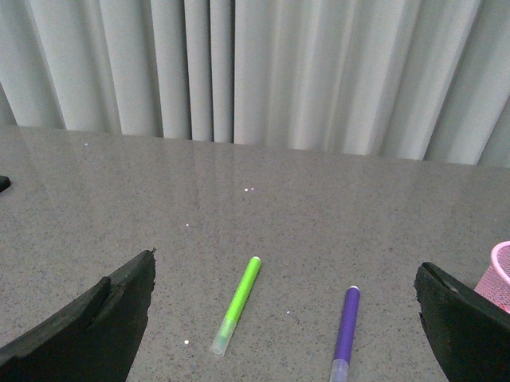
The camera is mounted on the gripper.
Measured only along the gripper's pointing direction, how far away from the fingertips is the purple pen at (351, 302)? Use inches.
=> approx. 6.8 inches
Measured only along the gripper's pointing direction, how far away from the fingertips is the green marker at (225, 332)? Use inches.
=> approx. 5.3 inches
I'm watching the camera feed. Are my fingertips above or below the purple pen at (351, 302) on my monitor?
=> above
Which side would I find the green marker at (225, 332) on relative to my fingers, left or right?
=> left
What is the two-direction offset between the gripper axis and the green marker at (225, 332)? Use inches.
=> 1.5 inches to the left; 8.5 inches down
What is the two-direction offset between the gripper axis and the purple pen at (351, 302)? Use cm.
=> 10.2 centimetres to the right; 21.6 centimetres down
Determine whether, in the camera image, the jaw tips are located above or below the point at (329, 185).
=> below
